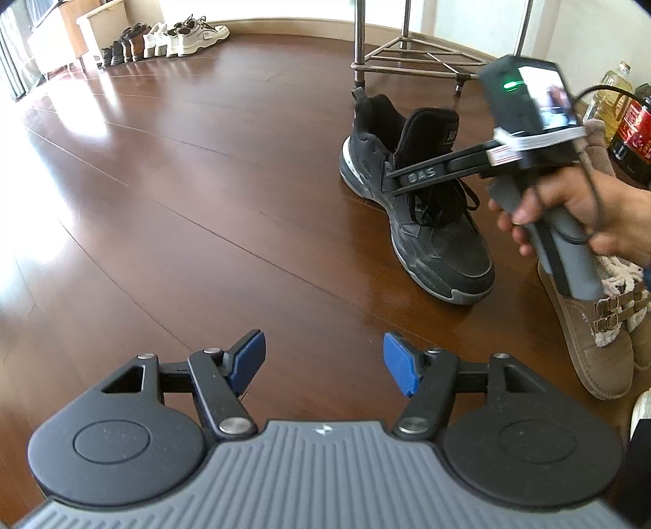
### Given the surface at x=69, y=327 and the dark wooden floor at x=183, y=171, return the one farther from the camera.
The dark wooden floor at x=183, y=171, it's more distant.

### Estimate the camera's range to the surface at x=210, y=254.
About 39.9 cm from the camera.

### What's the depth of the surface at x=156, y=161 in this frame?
51.6 cm from the camera.

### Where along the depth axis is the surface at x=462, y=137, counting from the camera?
53.0 cm, roughly.

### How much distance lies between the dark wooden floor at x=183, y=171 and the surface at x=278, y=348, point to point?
Roughly 37.6 cm in a straight line.

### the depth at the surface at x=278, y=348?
33.4 cm from the camera.

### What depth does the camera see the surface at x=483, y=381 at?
The surface at x=483, y=381 sits about 8.8 cm away.

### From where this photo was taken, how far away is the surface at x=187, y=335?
Looks like 34.1 cm.

